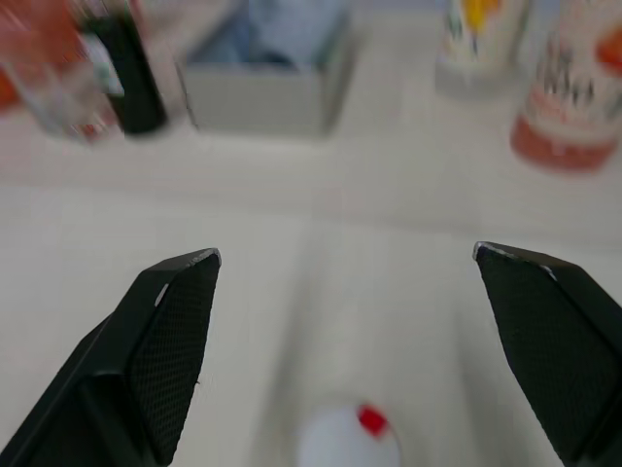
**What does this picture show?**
It shows two black gripper jaws open over a pale surface, with a round white object between them and blurry bottles and containers behind.

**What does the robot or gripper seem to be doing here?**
It seems to be lining up its open jaws to pick up a round white object with a red mark from a pale surface.

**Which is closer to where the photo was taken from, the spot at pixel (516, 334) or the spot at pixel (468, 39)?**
The spot at pixel (516, 334), by the look of it.

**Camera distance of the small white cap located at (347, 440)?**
The small white cap located at (347, 440) sits about 131 millimeters away.

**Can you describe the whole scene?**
Two black gripper fingers reach in from the left and right over a pale surface, and a white rounded object with a red spot sits near the bottom edge. In the blurry background there is a dark bottle-like object and a clear item with orange-red parts on the left, a light open box holding something bluish, and two containers with colourful labels on the right.

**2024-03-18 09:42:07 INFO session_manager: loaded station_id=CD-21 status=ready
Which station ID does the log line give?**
CD-21

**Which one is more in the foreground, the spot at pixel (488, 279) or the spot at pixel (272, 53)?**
The spot at pixel (488, 279), by the look of it.

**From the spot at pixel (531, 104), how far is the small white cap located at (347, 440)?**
Somewhere around 231 millimeters.

